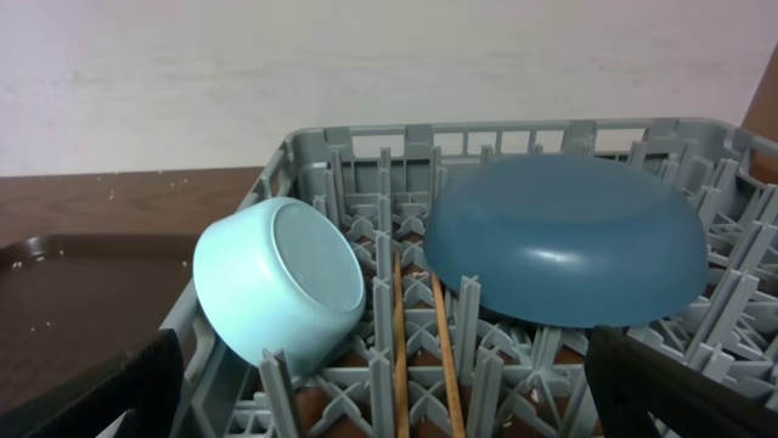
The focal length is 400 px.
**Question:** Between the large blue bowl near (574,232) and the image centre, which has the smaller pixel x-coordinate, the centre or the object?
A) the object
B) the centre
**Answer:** B

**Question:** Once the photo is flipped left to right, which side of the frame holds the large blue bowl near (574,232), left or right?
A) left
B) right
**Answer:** A

